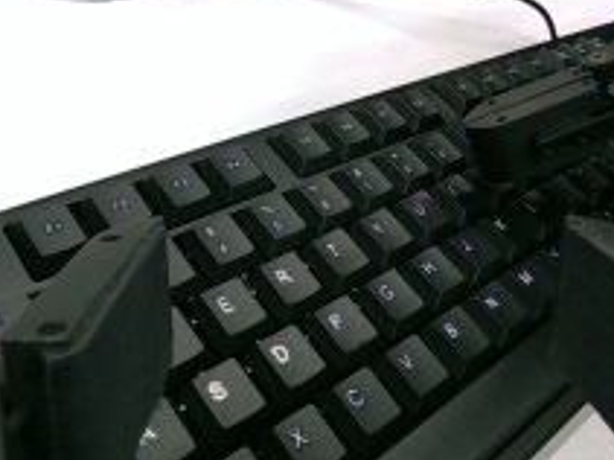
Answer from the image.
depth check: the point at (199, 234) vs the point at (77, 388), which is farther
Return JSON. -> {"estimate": "point at (199, 234)"}
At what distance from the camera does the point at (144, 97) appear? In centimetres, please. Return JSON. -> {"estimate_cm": 23.6}
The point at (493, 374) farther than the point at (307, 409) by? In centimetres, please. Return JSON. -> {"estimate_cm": 2.3}
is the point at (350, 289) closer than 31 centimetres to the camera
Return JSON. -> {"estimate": true}
